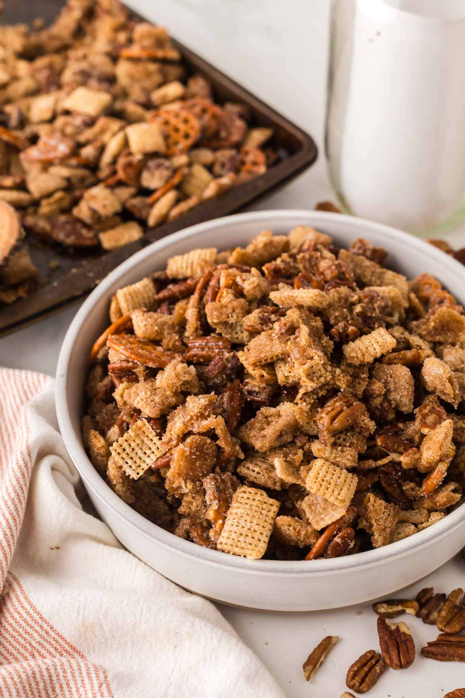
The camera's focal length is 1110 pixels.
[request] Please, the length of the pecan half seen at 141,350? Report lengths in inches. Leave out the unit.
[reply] 1.0
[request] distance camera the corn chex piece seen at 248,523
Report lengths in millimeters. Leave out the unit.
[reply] 362
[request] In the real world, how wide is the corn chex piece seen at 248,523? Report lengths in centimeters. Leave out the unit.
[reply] 1.5
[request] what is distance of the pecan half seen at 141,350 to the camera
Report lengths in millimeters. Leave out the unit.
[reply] 400
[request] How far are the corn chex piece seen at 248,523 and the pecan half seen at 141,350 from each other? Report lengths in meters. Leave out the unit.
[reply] 0.078
